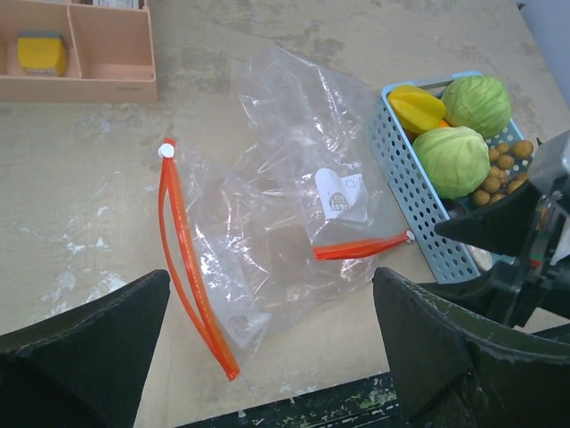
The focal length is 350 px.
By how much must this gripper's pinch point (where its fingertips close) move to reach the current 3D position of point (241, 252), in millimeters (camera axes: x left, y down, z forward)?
(50, 19, 274)

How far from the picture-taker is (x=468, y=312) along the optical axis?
0.308 feet

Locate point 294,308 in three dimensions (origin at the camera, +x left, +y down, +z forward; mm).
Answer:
(-6, 110, 419)

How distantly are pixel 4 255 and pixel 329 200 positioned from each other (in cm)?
33.7

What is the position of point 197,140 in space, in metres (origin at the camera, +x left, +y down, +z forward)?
(0.122, -0.101, 0.459)

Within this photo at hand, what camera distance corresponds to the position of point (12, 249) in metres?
0.358

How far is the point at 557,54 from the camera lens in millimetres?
774

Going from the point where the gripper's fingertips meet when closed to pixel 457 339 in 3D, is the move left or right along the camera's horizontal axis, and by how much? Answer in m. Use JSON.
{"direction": "right", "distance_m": 0.046}

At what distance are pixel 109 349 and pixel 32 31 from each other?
45.2 cm

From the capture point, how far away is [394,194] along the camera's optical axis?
1.679ft

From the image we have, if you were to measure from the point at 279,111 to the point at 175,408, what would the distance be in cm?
33.1

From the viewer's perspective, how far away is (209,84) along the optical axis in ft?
1.622

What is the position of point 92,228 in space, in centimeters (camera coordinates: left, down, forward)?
(22.2, 1.3, 38.6)

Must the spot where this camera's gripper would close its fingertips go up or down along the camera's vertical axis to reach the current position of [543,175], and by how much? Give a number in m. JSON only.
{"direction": "up", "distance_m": 0.051}

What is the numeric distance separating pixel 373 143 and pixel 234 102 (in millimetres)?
213

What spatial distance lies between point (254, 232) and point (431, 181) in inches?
9.20

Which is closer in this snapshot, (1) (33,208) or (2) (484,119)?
(1) (33,208)

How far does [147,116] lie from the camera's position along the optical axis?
0.451m

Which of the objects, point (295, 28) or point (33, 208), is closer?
point (33, 208)

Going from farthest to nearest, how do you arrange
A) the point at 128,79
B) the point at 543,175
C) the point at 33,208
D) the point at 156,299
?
the point at 128,79 → the point at 33,208 → the point at 543,175 → the point at 156,299

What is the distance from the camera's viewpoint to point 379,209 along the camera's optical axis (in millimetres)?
500

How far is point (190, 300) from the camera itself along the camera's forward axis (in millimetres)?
385

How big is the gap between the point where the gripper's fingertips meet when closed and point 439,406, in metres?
0.080

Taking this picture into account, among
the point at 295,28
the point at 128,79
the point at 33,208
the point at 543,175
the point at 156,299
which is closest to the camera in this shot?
the point at 156,299

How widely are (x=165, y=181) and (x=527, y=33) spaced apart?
0.873 metres

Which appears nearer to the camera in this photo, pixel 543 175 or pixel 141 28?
pixel 543 175

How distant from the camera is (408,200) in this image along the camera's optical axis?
1.591ft
